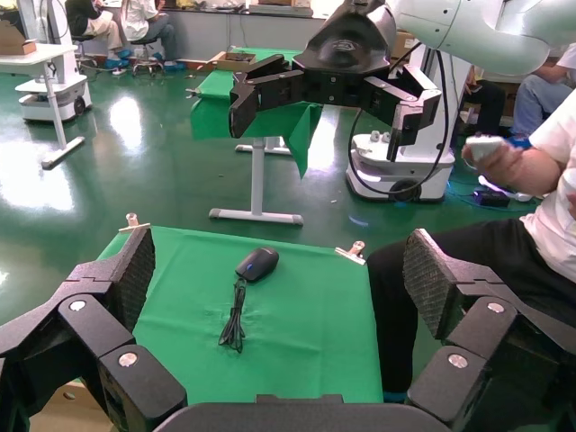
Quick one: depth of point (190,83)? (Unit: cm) Around 436.8 cm.
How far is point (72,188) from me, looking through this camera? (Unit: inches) Point (72,188) sits about 92.1 in away.
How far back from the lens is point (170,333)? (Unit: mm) 652 mm or so.
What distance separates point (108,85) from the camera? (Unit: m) Its depth is about 4.052 m.
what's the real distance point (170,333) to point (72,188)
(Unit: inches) Around 81.6 in, point to point.
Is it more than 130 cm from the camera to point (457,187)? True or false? True
